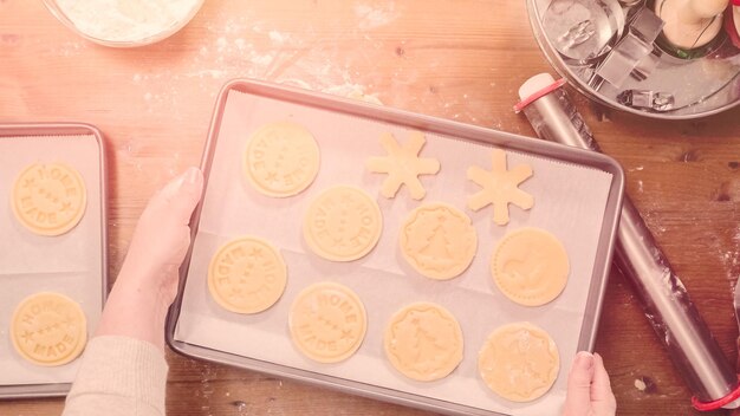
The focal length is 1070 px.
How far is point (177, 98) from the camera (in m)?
1.051
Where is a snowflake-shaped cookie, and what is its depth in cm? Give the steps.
Location: (500, 187)
Opposite edges: (499, 149), (500, 225)
Size in the image = sqrt((500 - 499)^2 + (225 - 149)^2) = 76 px
Real size: about 7.2 cm
Distance = focal length * real size / size in the image = 1070 * 7.2 / 76 = 101.4 cm
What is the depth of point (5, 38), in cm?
104.5
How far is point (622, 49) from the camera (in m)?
1.030
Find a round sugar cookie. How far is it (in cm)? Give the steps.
Location: (423, 342)
Opposite edges: (391, 318), (456, 365)
Size in the image = sqrt((456 - 391)^2 + (365 - 318)^2) = 80 px
Real size: about 7.6 cm
Distance = focal length * real size / size in the image = 1070 * 7.6 / 80 = 101.7 cm
